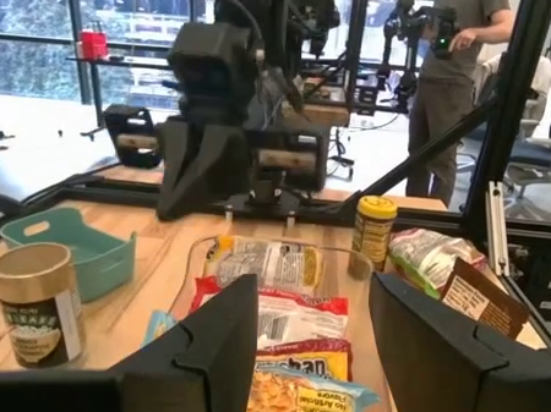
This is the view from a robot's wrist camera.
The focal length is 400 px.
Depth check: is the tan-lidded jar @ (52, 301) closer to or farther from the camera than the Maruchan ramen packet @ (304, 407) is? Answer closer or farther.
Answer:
farther
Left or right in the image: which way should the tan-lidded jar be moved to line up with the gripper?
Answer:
right
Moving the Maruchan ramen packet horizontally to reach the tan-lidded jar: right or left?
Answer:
left
